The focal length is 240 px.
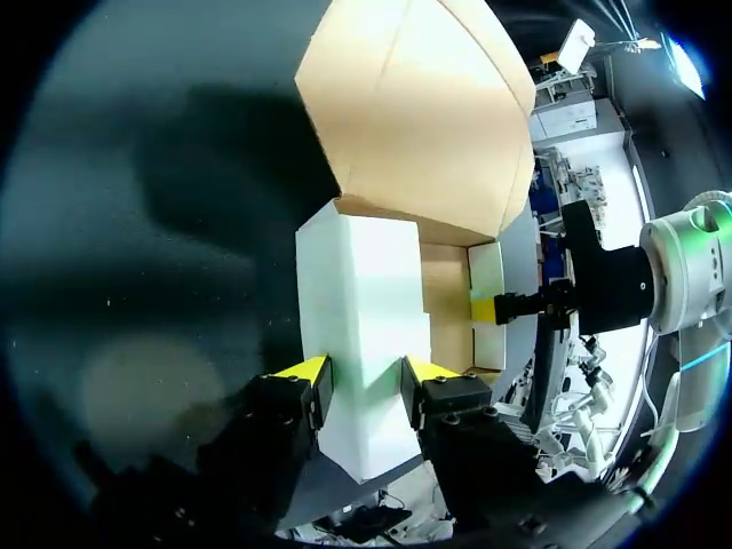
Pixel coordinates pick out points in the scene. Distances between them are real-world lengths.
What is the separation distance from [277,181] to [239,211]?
2.8 centimetres

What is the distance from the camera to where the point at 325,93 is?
2.81 inches

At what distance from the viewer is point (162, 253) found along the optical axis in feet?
0.26

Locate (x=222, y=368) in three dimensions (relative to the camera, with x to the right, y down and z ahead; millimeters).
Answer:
(-70, 48, 94)

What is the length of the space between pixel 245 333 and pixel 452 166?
146mm

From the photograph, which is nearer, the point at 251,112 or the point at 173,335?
the point at 173,335

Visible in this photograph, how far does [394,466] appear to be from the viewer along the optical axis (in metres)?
0.10

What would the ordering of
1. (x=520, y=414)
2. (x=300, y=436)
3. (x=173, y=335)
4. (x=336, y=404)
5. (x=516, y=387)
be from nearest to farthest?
(x=300, y=436) < (x=173, y=335) < (x=336, y=404) < (x=520, y=414) < (x=516, y=387)

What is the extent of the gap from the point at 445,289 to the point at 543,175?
4714 millimetres

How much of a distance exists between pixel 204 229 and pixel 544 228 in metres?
4.62

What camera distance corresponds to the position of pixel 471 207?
161 mm

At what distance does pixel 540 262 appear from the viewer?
336.8 centimetres

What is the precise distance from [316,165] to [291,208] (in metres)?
0.03

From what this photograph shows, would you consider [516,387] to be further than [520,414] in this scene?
Yes

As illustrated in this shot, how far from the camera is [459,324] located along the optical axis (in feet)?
0.73

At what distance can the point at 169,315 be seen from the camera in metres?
0.08

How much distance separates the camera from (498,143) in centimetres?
14.6

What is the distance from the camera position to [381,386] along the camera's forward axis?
101 millimetres

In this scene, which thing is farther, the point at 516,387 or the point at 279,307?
the point at 516,387

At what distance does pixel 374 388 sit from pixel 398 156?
0.11 metres

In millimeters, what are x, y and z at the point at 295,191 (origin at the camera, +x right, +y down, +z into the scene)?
(-41, -43, 127)

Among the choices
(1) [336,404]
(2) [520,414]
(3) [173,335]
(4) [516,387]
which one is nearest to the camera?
(3) [173,335]

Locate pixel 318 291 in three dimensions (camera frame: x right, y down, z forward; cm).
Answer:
(-2.3, 1.1, 11.2)
